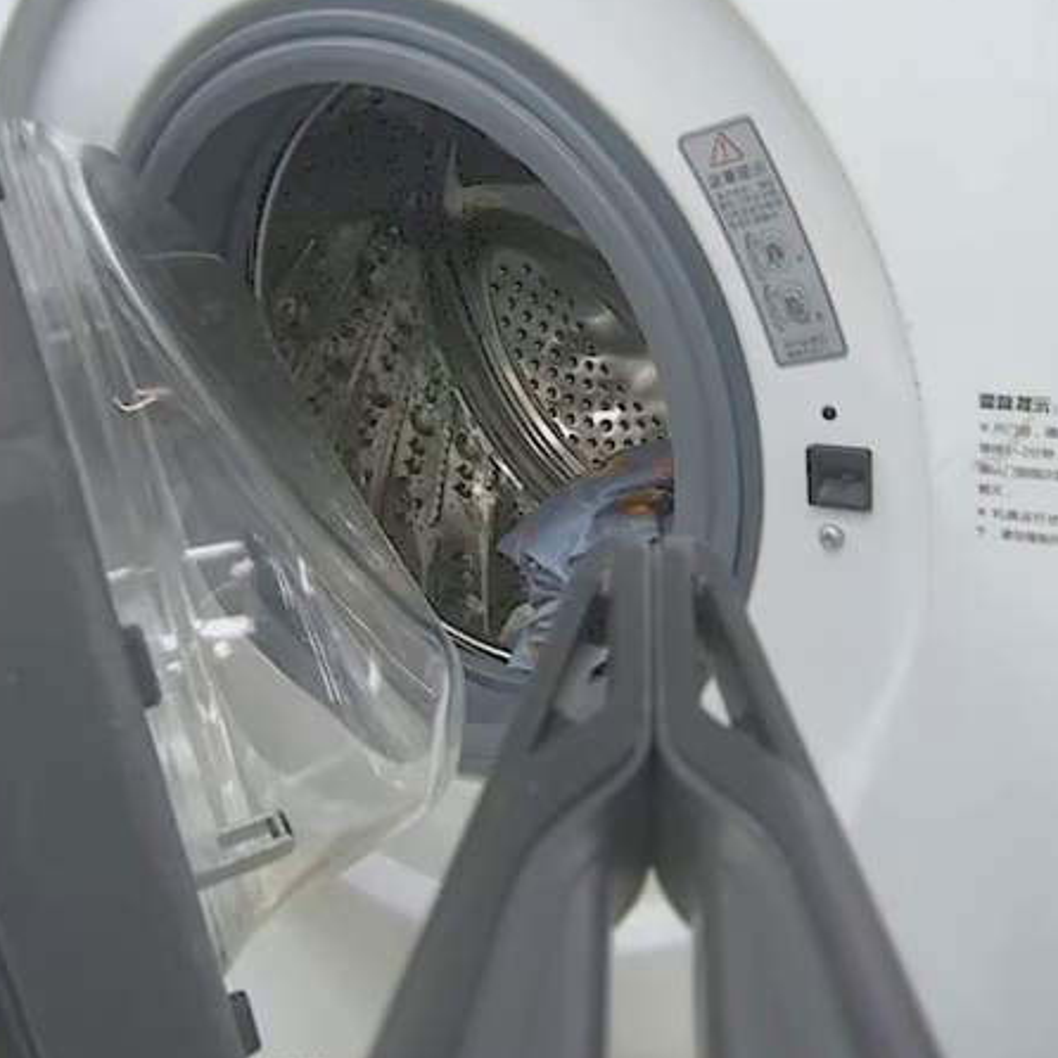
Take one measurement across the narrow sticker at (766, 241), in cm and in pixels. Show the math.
True span: about 7.6 cm
Edges: (715, 127), (819, 358)
Span in the image = sqrt((819 - 715)^2 + (358 - 127)^2) = 253 px
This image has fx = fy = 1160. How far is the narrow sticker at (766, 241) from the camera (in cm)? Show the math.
Depth = focal length * true span / span in the image = 1160 * 7.6 / 253 = 34.8 cm
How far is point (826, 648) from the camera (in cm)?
38.0
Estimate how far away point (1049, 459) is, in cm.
31.0
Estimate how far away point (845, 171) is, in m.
0.315
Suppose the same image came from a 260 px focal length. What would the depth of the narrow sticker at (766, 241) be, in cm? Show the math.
Depth = focal length * true span / span in the image = 260 * 7.6 / 253 = 7.8 cm
